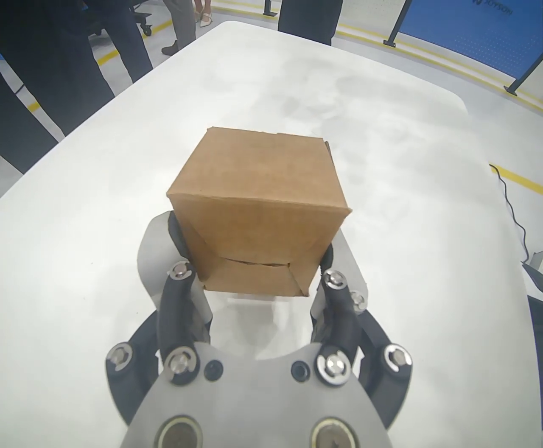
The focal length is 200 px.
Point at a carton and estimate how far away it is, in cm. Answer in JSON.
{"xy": [258, 211], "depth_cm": 8.9}
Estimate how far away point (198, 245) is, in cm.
10.7
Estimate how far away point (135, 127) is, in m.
0.260
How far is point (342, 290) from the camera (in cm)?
8.5
